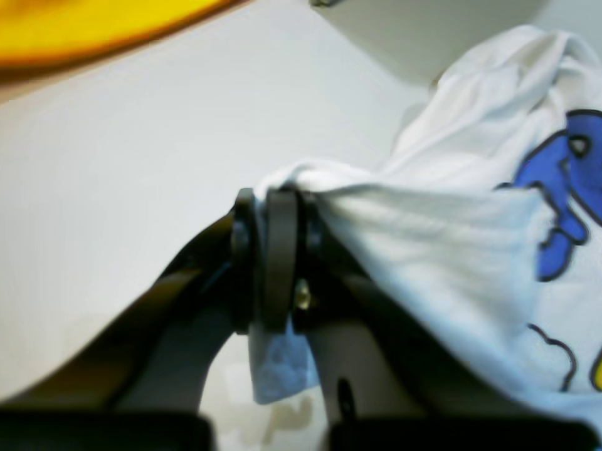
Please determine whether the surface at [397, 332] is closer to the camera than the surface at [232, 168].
yes
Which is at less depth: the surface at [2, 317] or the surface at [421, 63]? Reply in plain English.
In the depth comparison of the surface at [2, 317] and the surface at [421, 63], the closer one is the surface at [2, 317].
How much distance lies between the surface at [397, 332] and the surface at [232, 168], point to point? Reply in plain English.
Taking depth into account, the surface at [397, 332] and the surface at [232, 168] are 211 mm apart.
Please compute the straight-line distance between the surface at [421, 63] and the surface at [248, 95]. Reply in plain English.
As the crow flies, the surface at [421, 63] to the surface at [248, 95] is 150 mm.
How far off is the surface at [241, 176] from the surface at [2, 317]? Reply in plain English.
The real-world distance between the surface at [2, 317] and the surface at [241, 176] is approximately 179 mm.
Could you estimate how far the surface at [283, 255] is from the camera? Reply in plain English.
The z-distance from the camera to the surface at [283, 255] is 92 mm.
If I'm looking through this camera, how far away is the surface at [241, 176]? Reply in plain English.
The scene depth at the surface at [241, 176] is 251 mm.
